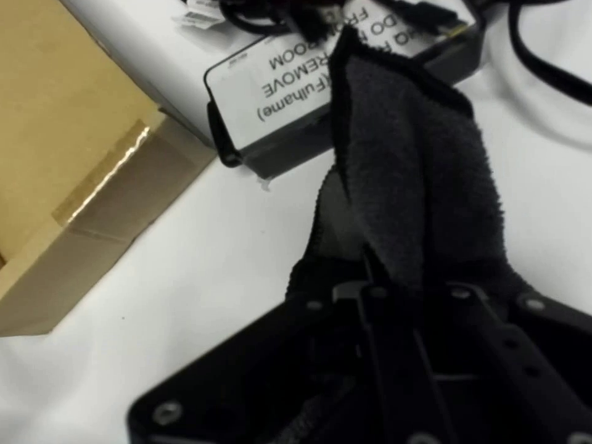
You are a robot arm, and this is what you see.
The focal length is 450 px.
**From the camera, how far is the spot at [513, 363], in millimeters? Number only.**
90

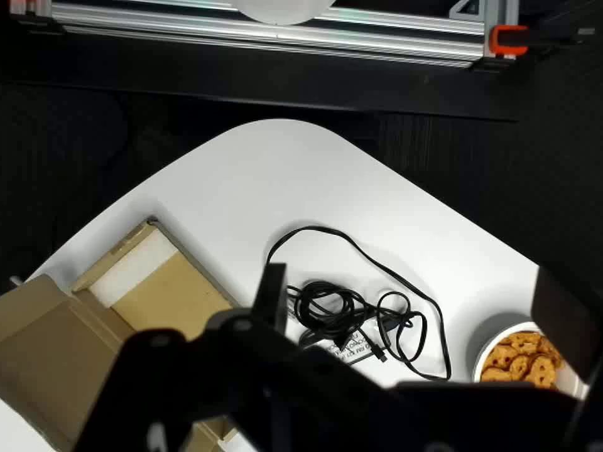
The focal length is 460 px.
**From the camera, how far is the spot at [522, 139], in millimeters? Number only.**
1411

